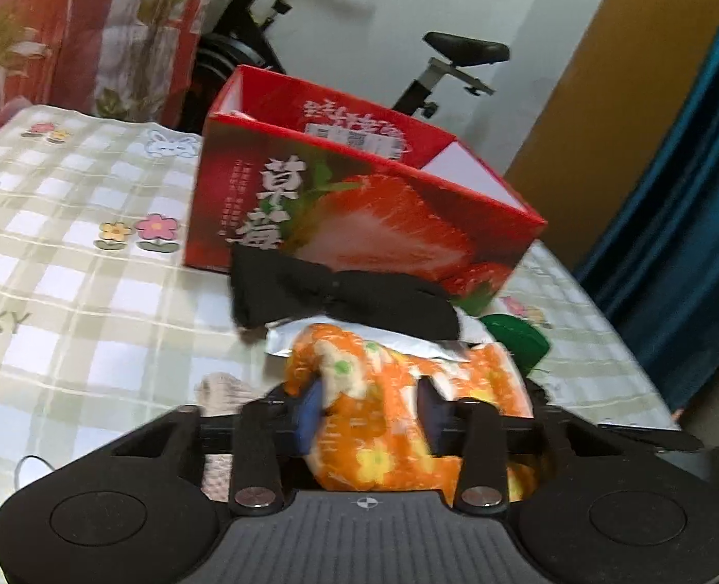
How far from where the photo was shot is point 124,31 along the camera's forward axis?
0.517 metres

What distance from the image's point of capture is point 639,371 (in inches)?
18.14

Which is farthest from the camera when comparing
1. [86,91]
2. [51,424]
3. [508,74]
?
[508,74]

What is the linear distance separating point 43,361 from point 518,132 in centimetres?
106.6

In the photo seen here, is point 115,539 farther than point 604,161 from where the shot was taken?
No

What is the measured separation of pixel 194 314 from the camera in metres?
0.261

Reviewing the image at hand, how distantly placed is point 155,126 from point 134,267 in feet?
1.060

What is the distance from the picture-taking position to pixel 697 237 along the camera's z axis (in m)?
0.581

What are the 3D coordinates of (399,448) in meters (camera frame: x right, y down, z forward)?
(0.015, 0.059, 0.138)

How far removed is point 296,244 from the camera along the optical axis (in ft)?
0.979

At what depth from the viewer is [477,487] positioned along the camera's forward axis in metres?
0.062

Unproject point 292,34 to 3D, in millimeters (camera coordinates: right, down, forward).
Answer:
(-238, -895, 1112)

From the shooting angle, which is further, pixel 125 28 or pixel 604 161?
pixel 604 161

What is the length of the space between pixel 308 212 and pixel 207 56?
3.181 feet

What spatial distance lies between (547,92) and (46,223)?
41.44 inches

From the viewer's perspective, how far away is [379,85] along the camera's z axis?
121.8 centimetres

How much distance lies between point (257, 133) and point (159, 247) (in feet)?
0.450

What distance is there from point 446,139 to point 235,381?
1.403 ft

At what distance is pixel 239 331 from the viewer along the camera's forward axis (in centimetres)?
26.7

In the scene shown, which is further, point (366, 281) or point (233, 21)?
point (233, 21)

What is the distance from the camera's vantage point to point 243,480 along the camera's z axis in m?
0.065

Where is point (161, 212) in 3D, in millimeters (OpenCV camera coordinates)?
(-190, -76, 330)

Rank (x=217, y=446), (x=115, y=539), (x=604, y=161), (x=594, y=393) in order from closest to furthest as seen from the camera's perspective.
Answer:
(x=115, y=539)
(x=217, y=446)
(x=594, y=393)
(x=604, y=161)
